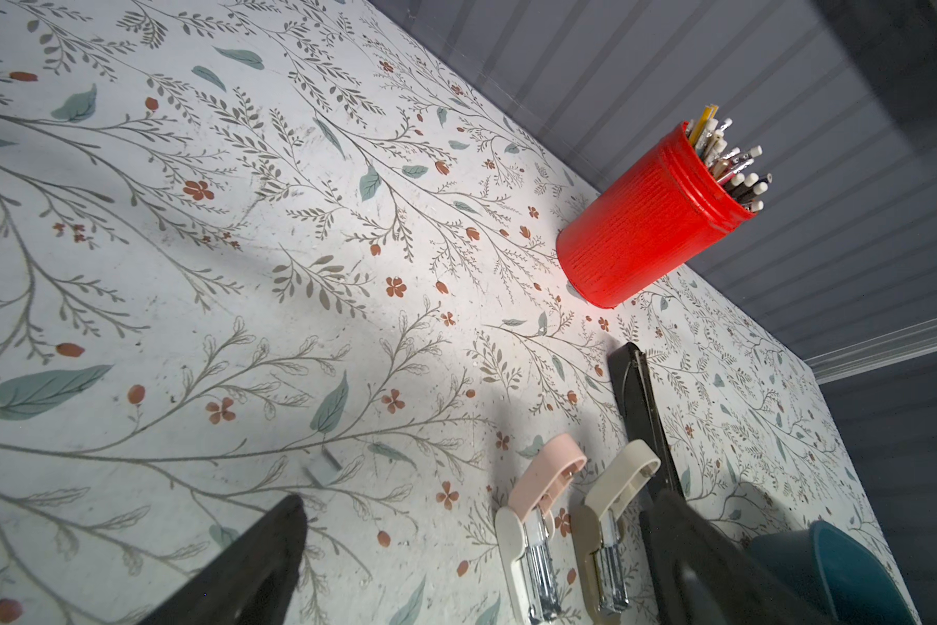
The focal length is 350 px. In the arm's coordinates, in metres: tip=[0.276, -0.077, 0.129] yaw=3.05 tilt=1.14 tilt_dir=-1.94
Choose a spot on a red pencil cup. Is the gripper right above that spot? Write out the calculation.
Red pencil cup: pixel (667, 211)
Spot straight below the gripper: (353, 542)
Gap right in the picture ≈ 0.191 m
Gap up in the picture ≈ 0.224 m
Picture right, in the arm's axes = (cos(yaw), sin(yaw)) = (cos(3.05), sin(3.05)) = (-0.996, 0.091)
Picture up, in the arm's axes = (-sin(yaw), cos(yaw)) = (-0.091, -0.996)
Move = gap right × picture right + gap up × picture up = 0.191 × (-0.996, 0.091) + 0.224 × (-0.091, -0.996) = (-0.211, -0.206) m
Goal = tip + move = (0.276, -0.077) + (-0.211, -0.206) = (0.065, -0.283) m
Distance to move = √((-0.211)² + (-0.206)²) = 0.295 m
Lined up (within 0.02 m)? 0.295 ≥ 0.02, so no
